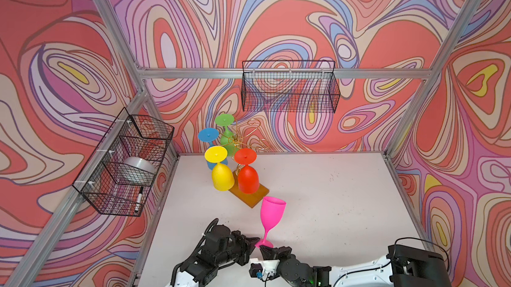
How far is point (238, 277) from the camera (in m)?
0.82
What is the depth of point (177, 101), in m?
1.03
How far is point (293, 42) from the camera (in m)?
0.87
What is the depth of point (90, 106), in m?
0.70
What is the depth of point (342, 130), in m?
1.18
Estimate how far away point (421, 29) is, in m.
0.83
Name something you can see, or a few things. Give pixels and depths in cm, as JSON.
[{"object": "red plastic wine glass", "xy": [248, 181], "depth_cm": 84.6}, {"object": "gold wire glass rack", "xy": [236, 141], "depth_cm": 83.8}, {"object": "blue plastic wine glass", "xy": [209, 135], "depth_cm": 82.4}, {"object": "yellow plastic wine glass", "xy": [223, 178], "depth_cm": 82.8}, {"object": "wooden rack base board", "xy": [252, 199], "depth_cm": 102.7}, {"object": "green plastic wine glass", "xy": [227, 140], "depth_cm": 83.8}]
